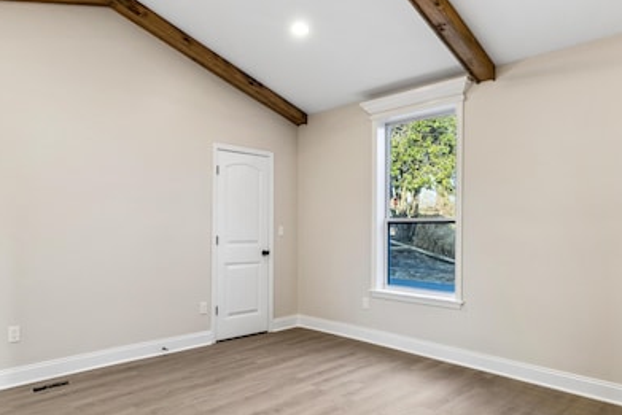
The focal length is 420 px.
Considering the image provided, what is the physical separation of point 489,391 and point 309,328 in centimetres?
244

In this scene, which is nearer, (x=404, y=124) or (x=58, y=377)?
(x=58, y=377)

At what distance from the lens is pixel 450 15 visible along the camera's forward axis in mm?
3236

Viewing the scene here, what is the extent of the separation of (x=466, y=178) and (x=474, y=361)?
1650 mm

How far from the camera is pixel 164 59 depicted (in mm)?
4290

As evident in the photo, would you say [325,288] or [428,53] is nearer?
[428,53]

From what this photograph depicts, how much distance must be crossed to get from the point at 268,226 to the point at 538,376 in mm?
3138

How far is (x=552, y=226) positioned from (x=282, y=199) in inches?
117

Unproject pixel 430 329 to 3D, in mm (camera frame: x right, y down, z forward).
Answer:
(1157, 1203, 4109)

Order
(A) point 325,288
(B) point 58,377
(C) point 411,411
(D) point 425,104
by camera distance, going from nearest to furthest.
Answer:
(C) point 411,411
(B) point 58,377
(D) point 425,104
(A) point 325,288

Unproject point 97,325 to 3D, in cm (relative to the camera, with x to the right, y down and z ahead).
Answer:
(-192, 106, 368)

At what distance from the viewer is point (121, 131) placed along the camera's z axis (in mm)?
3945

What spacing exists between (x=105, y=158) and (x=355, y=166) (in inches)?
102

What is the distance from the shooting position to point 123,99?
397 cm

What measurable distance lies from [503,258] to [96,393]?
3.46m

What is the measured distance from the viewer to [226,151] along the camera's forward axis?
4772 millimetres

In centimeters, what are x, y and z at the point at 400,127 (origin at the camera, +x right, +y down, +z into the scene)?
(96, -85, 472)

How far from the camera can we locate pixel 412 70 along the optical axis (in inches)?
163

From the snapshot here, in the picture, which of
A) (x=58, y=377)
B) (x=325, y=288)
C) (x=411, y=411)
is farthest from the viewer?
(x=325, y=288)

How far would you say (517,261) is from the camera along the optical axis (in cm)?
360

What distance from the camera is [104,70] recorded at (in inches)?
152

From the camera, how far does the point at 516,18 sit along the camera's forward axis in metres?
3.27
